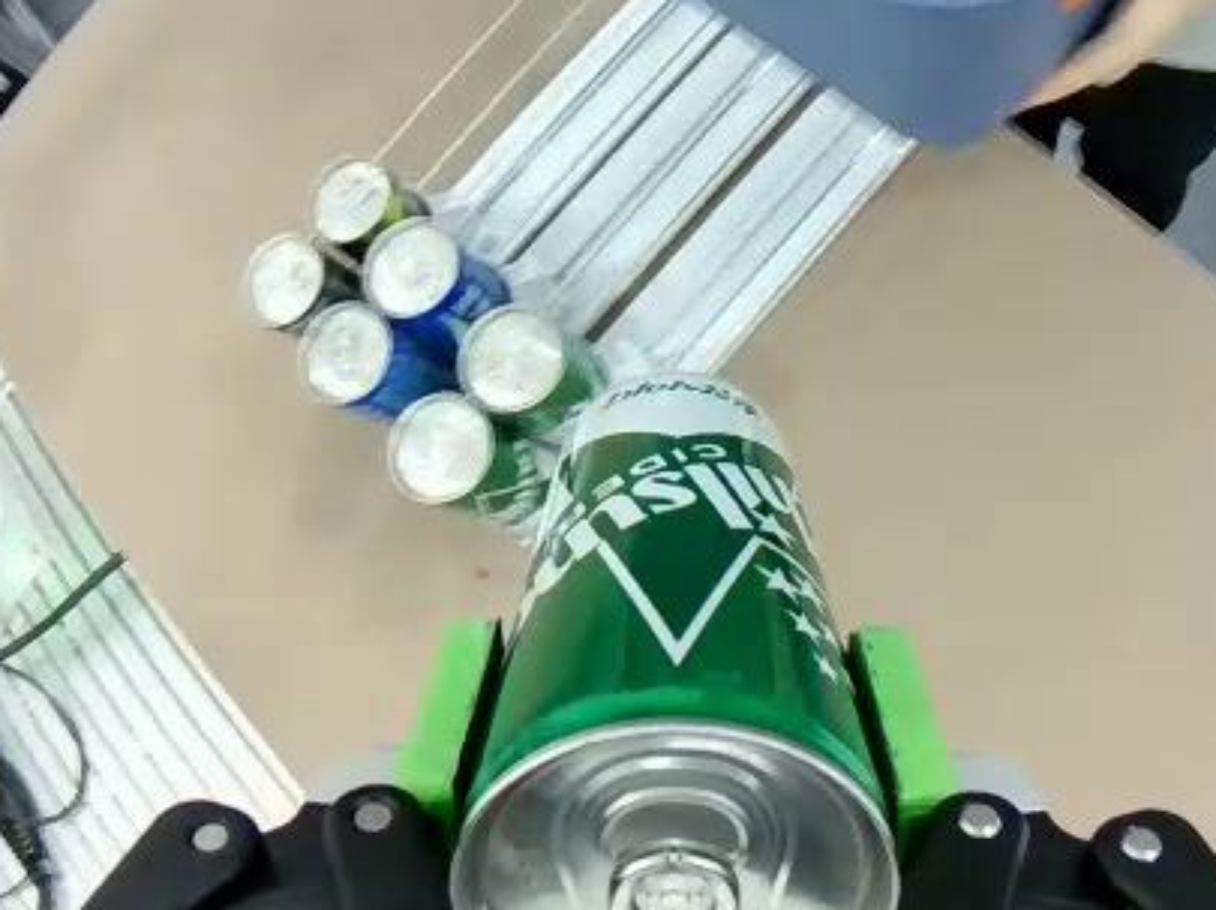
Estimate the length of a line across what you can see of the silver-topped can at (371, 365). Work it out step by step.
Actual span: about 4.3 cm
Edge pixels: (343, 403), (396, 334)
Span in the image = sqrt((396 - 343)^2 + (403 - 334)^2) = 87 px
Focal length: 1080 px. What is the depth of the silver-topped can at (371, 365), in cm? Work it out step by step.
Distance = focal length * actual span / span in the image = 1080 * 4.3 / 87 = 53.4 cm
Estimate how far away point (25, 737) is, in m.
0.838
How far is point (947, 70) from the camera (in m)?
0.328
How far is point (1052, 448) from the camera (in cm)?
56.5
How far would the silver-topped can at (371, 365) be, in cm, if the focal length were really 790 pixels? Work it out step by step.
Distance = focal length * actual span / span in the image = 790 * 4.3 / 87 = 39.0 cm
